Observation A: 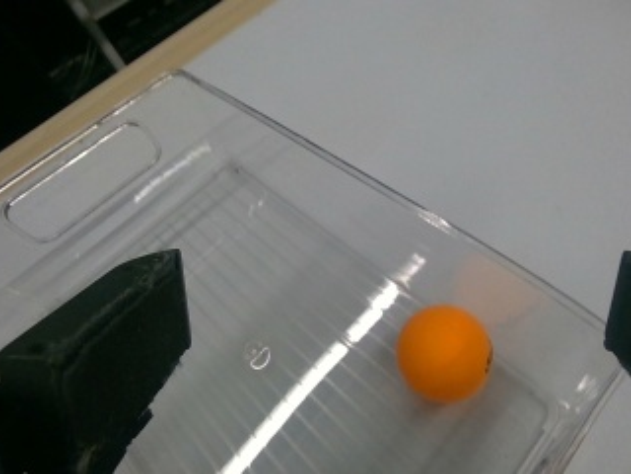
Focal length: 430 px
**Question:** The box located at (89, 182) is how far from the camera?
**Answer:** 0.308 metres.

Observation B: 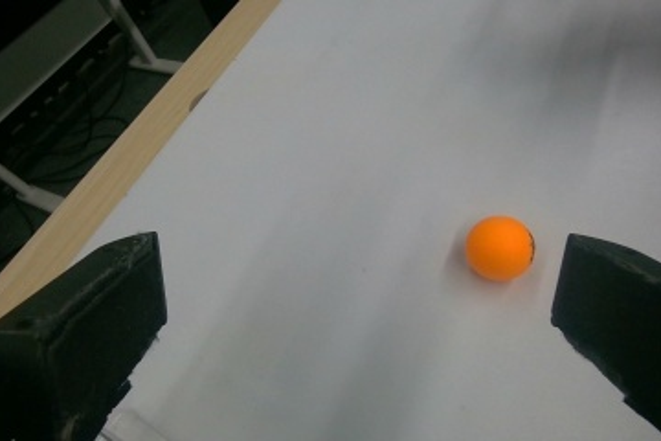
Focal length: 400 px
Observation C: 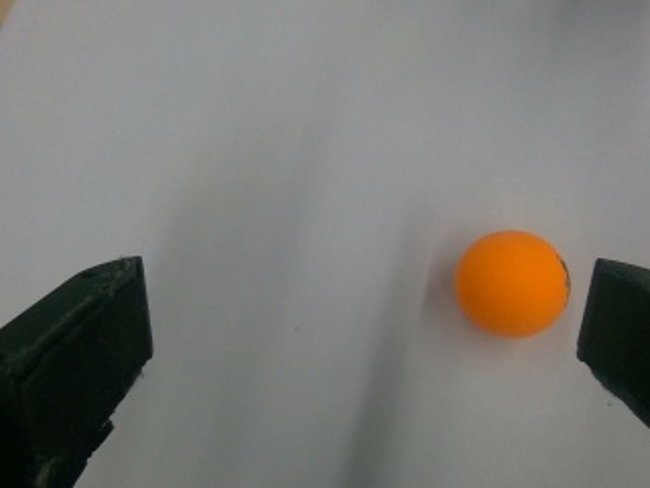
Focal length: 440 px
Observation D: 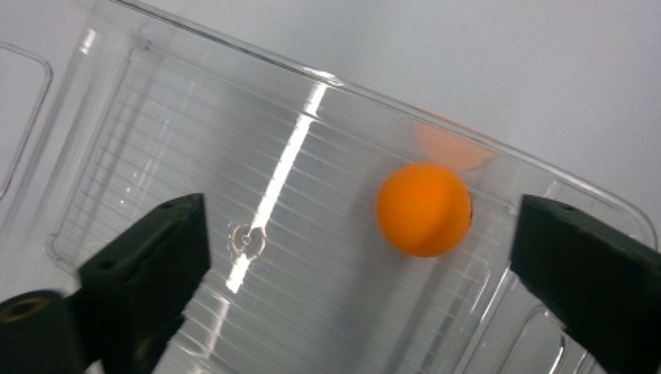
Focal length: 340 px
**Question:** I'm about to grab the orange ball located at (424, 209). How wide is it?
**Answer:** 0.038 metres.

